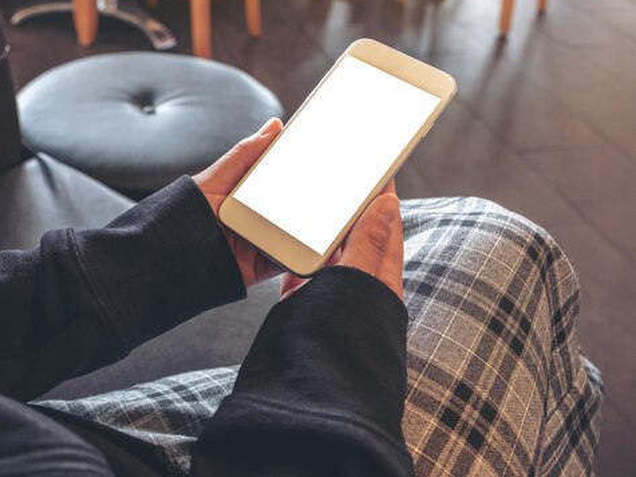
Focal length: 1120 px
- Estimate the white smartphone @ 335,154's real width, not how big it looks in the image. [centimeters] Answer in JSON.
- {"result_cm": 6.5}
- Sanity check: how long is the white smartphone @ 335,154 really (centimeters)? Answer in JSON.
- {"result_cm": 14.0}
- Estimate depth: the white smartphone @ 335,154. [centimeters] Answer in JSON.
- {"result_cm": 64.5}
